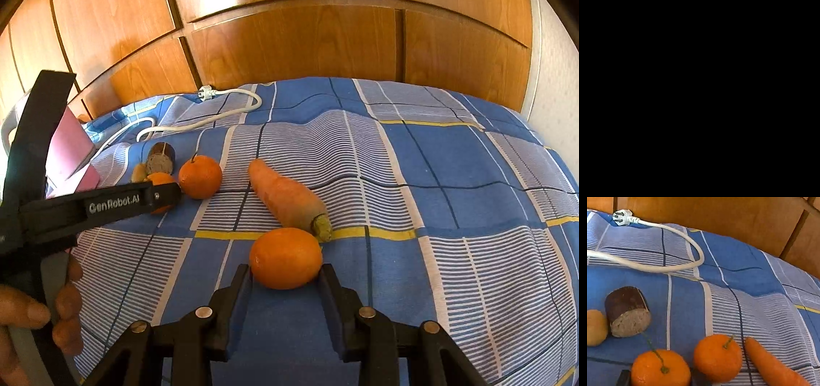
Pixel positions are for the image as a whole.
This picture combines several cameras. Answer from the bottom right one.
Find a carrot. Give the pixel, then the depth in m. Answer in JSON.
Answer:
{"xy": [779, 374], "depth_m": 0.140}

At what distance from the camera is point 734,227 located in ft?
1.172

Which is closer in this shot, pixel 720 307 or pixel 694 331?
pixel 694 331

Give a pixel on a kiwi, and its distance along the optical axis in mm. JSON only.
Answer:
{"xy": [592, 327], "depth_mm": 108}

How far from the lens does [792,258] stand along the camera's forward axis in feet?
1.427

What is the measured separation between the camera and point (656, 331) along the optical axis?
14.5 centimetres

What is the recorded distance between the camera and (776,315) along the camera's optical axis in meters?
0.216

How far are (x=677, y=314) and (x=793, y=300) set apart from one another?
0.710 feet

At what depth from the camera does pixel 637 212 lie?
29.6cm

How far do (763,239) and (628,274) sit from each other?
1.066 feet

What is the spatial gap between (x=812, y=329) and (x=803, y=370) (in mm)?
104

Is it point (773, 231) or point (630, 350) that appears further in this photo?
point (773, 231)

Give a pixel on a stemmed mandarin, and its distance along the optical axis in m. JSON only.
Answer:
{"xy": [660, 378], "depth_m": 0.089}

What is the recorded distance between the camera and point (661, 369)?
93 millimetres

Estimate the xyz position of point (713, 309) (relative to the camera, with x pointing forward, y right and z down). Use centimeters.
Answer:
(18.1, 1.0, 1.7)

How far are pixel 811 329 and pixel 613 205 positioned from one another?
39.1 cm

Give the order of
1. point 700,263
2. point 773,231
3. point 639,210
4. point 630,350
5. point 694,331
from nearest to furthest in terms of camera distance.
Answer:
point 630,350
point 694,331
point 700,263
point 639,210
point 773,231

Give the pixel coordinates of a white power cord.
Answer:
(632,261)

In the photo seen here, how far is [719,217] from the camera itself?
33.8cm

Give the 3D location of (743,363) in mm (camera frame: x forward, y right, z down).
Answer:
(157, 40, 64)

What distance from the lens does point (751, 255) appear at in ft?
1.043
